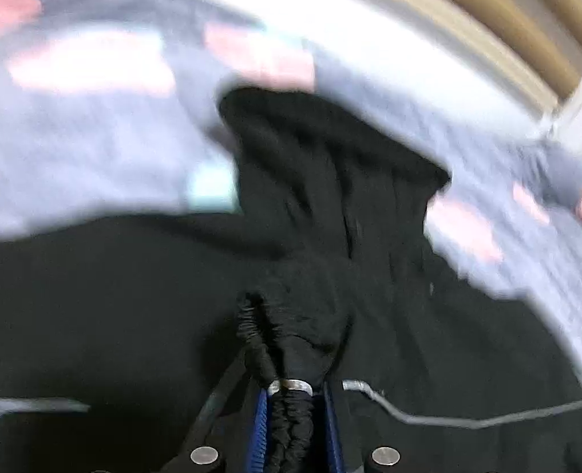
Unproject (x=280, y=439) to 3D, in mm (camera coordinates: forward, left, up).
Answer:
(89, 3, -57)

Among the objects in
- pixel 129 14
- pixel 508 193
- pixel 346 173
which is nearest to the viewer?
pixel 346 173

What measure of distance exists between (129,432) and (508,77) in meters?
1.009

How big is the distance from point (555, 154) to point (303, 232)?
0.869 m

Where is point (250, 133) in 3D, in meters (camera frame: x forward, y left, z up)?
(0.318, 0.037, 0.096)

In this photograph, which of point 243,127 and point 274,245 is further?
point 243,127

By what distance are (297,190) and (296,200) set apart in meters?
0.012

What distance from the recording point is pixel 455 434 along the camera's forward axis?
17.7 centimetres

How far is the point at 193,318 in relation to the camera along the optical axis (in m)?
0.190

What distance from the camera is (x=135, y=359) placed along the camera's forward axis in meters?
0.157

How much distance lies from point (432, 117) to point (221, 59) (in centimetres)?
46.6

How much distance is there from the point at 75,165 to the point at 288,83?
0.407 m

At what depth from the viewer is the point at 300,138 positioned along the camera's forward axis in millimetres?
360

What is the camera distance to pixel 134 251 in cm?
20.4

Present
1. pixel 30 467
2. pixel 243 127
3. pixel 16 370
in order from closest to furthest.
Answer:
pixel 30 467, pixel 16 370, pixel 243 127

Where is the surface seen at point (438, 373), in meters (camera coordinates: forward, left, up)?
(0.208, -0.099, -0.088)

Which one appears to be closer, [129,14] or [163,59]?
[163,59]

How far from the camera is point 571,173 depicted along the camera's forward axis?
69.7 centimetres

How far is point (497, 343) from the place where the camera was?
0.833ft

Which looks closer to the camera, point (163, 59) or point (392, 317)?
point (392, 317)

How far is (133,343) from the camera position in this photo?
0.163 m

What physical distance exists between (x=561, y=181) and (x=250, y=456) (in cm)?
98.3

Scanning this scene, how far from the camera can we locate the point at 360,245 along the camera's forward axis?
290 mm
